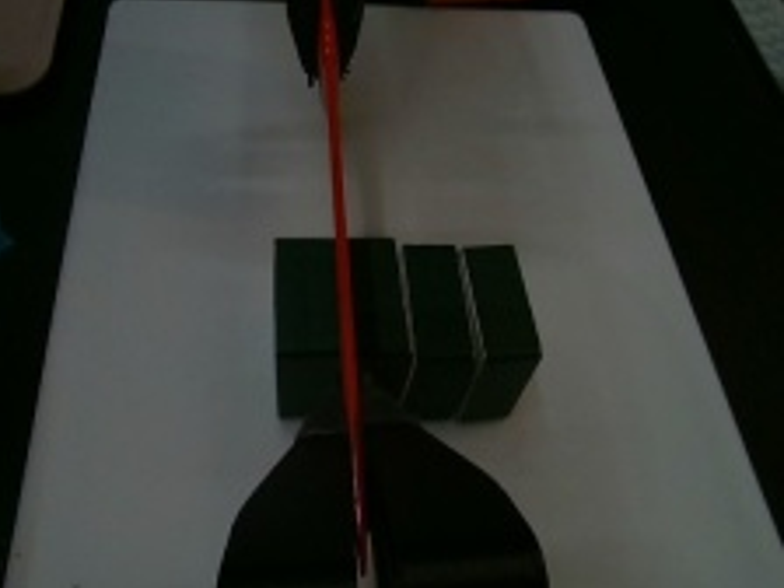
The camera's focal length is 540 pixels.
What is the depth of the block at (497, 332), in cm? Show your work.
Real size ≈ 2.0 cm
Edges: (474, 332), (533, 332)
Size in the image = 533 − 474 = 59 px
Distance from the camera = focal length × real size ÷ size in the image = 540 × 2.0 ÷ 59 = 18.3 cm
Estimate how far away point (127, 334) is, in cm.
21.6
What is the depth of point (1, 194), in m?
0.243
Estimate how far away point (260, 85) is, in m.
0.281
